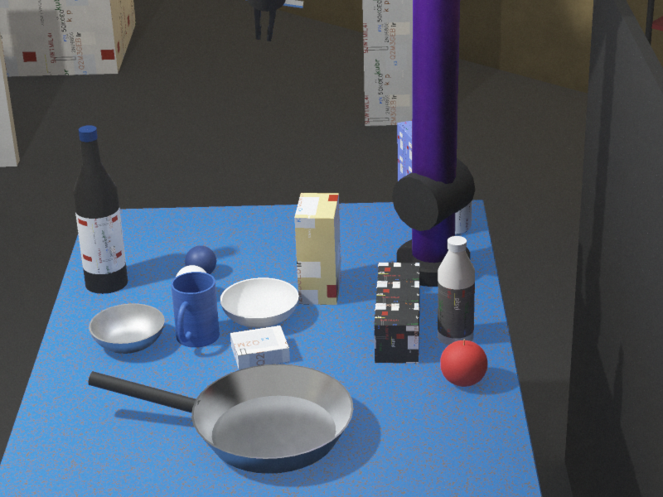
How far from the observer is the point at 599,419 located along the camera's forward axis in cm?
262.3

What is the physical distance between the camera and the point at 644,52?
2.164 meters

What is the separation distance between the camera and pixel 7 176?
442.5 centimetres

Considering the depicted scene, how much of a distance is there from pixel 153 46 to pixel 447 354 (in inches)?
135.69

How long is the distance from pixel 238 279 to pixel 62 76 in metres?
2.836

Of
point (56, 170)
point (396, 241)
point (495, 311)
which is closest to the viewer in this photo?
point (495, 311)

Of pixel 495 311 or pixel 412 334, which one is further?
pixel 495 311

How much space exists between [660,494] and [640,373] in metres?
0.214

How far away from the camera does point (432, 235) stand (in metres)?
2.455

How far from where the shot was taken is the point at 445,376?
2193mm

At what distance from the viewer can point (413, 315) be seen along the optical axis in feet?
7.412

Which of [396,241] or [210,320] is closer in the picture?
[210,320]

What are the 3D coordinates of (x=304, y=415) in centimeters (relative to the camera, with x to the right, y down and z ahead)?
(-4.1, 25.4, 214.6)

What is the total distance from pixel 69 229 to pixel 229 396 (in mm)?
2049

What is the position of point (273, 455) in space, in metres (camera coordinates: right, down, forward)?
(-0.085, 0.303, 2.060)

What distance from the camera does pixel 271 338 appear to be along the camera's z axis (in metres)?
2.295

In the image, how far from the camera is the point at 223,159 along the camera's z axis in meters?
4.489
